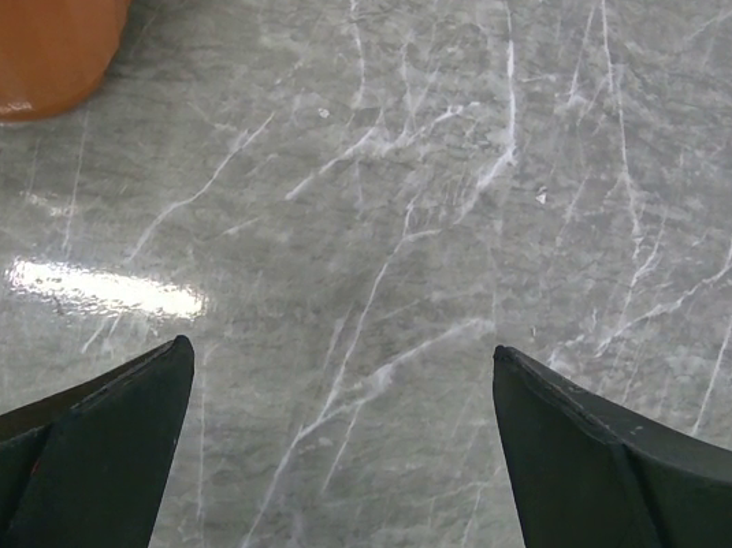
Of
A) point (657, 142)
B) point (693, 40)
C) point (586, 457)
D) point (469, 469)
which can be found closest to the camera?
point (586, 457)

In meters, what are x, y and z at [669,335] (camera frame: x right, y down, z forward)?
(0.247, 0.050, 0.432)

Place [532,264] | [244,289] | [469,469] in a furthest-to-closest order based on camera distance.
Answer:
[532,264]
[469,469]
[244,289]

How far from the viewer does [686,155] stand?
472mm

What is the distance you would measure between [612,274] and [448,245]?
145 millimetres

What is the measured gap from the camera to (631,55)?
18.44 inches

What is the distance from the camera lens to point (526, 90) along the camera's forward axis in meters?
0.424

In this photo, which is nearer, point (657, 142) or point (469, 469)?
point (469, 469)

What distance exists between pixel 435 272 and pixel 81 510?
301mm

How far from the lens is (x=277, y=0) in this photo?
0.366m

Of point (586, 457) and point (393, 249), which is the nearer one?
point (586, 457)

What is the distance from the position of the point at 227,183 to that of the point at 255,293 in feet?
0.231

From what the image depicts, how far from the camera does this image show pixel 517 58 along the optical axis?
42.6cm

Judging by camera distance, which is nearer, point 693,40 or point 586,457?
point 586,457

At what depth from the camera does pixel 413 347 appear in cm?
35.7

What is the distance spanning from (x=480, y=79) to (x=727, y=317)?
29.3 centimetres

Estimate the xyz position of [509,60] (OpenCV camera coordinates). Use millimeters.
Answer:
(112, -167, 423)

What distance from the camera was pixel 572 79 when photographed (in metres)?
0.441

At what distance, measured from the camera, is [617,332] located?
415mm

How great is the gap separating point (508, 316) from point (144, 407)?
0.309 m

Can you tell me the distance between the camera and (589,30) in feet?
1.498

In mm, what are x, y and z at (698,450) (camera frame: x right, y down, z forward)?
(50, 26, 79)

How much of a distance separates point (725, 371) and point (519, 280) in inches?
8.36
